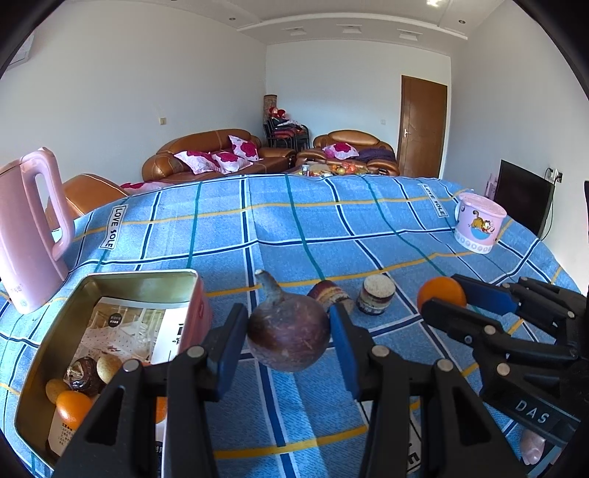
1. How far back from the lens is point <342, 179>, in centimeters? Digits only.
40.2
2. How far back from the lens is point <215, 142>, in centimeters? Digits only.
254.4
3. How far back from the lens is point <404, 179>, in centimeters? Digits only.
42.6
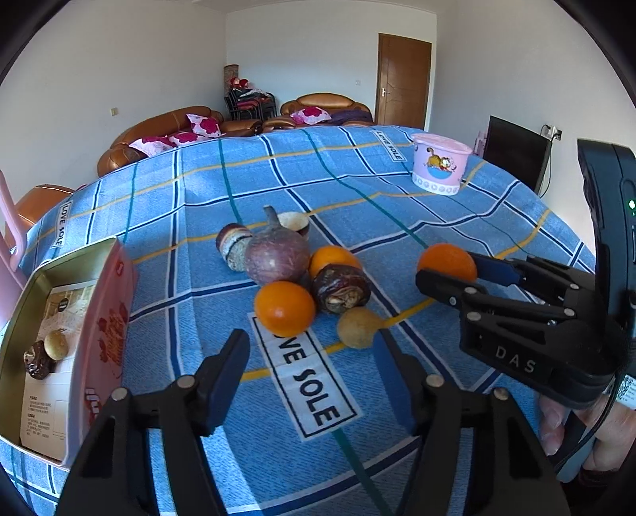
4. How far back from the lens is point <154, 364>, in centimeters? Digits only.
13.0
5. How far back from the lens is point <229, 461>, in centimeters? Digits only.
9.0
6. How far back from the lens is point <325, 138>, in centimeters? Digits only.
38.8
